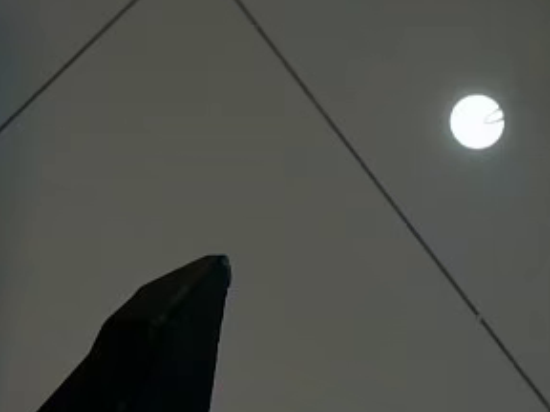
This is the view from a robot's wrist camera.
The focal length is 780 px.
The spot at (474, 14) sits 589 mm from the camera.
From the look of it, the spot at (423, 191) is 635 mm from the camera.
The camera is separated from the spot at (295, 134) by 661 mm.
In camera coordinates, the spot at (367, 157) has a depth of 645 mm.
